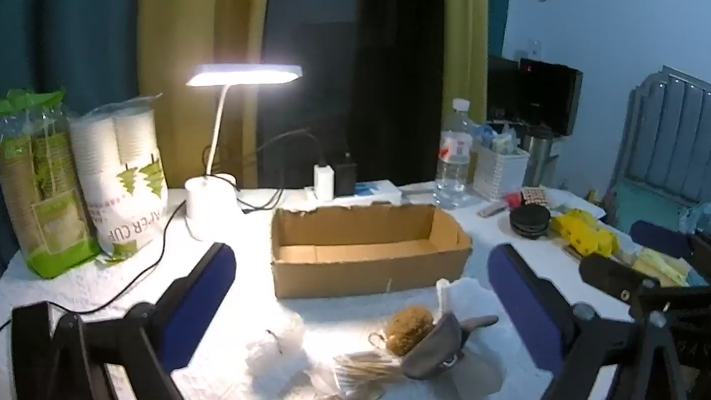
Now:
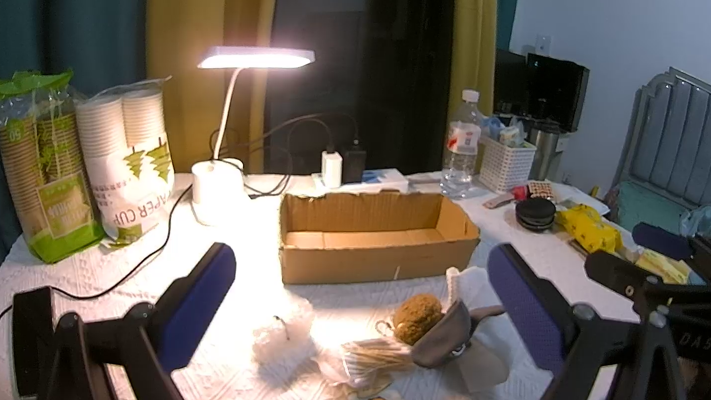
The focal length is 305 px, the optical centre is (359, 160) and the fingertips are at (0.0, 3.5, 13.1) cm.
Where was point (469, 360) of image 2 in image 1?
[461, 370]
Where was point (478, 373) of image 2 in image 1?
[471, 383]
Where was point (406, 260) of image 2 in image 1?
[397, 272]
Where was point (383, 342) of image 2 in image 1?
[374, 354]
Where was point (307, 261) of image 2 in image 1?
[299, 275]
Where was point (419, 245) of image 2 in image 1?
[410, 257]
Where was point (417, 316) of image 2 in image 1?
[408, 328]
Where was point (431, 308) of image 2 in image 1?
[422, 320]
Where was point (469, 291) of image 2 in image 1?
[459, 302]
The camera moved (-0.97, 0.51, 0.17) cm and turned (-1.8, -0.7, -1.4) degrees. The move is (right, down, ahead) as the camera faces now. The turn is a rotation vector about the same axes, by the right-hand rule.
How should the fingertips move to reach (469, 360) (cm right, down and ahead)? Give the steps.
Same point in image 1: (461, 370)
Lens distortion: too large to triangulate
Depth ≈ 23.8 cm
Right of the camera ≈ 10.8 cm
Down from the camera ≈ 19.6 cm
Offset = (right, down, depth) - fingertips = (10.8, 19.6, 23.8) - (0.0, 3.5, 13.1) = (10.8, 16.1, 10.7) cm
Between the fingers? no
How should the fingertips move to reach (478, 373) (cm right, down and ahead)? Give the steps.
Same point in image 1: (471, 383)
Lens distortion: too large to triangulate
Depth ≈ 23.0 cm
Right of the camera ≈ 11.8 cm
Down from the camera ≈ 21.0 cm
Offset = (right, down, depth) - fingertips = (11.8, 21.0, 23.0) - (0.0, 3.5, 13.1) = (11.8, 17.5, 9.9) cm
Between the fingers? no
